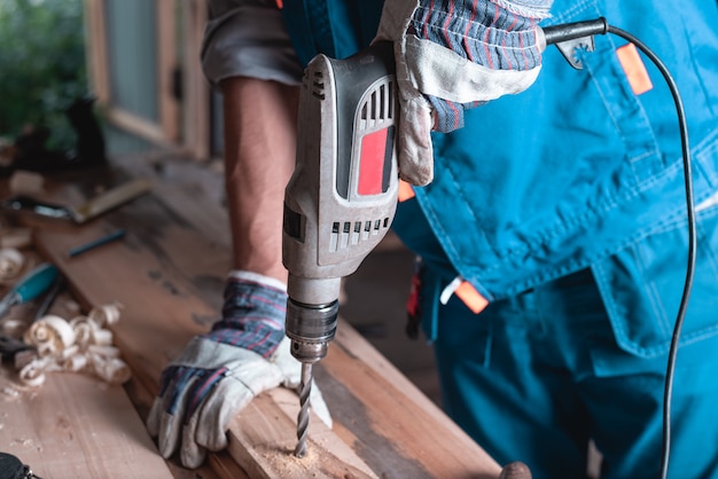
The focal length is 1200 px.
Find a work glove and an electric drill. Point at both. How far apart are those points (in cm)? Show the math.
Work glove: pixel (227, 370), depth ~ 108.5 cm
Electric drill: pixel (351, 187), depth ~ 92.2 cm
Difference in the image plane ~ 19.5 cm
Depth difference = 108.5 - 92.2 = 16.3 cm
Distance = sqrt(difference in the image plane**2 + depth difference**2) = sqrt(19.5**2 + 16.3**2) = 25.4 cm
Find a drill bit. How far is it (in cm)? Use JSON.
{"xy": [304, 409], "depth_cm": 101.8}
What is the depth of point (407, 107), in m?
0.92
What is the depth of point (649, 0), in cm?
111.3
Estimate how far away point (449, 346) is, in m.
1.36
